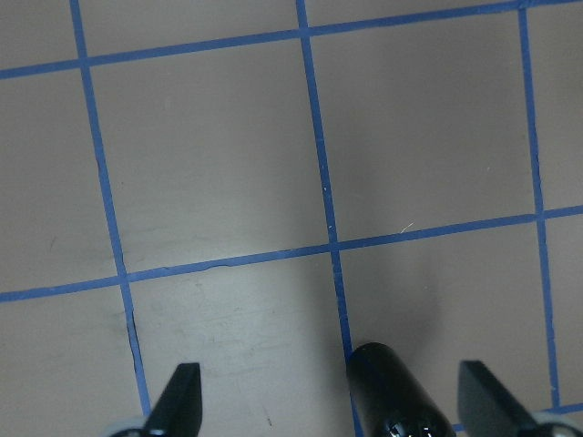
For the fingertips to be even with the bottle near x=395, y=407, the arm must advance 18.3 cm.
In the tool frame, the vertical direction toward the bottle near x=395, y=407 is down.
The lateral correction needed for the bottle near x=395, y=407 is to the right.
